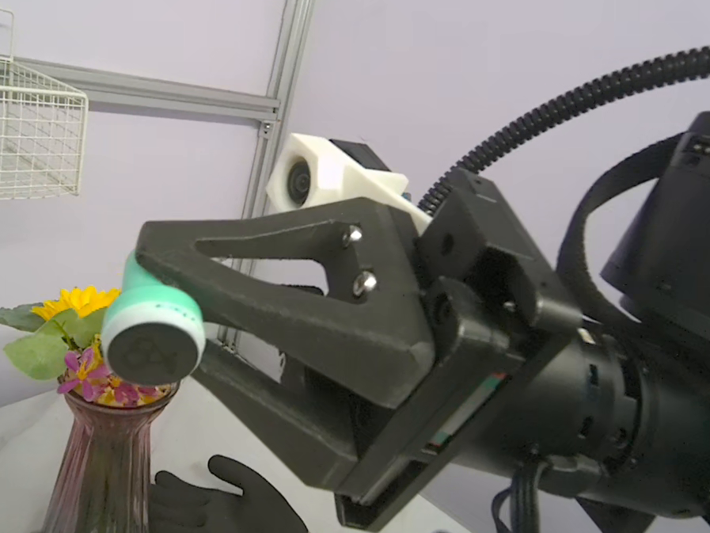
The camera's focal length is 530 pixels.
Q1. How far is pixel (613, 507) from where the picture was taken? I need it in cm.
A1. 19.6

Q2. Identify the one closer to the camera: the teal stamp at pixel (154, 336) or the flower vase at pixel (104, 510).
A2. teal stamp

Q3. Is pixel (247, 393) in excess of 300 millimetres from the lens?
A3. No.

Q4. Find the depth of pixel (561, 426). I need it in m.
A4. 0.169

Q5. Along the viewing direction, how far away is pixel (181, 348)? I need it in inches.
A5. 5.1

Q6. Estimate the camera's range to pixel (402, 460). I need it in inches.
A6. 6.1

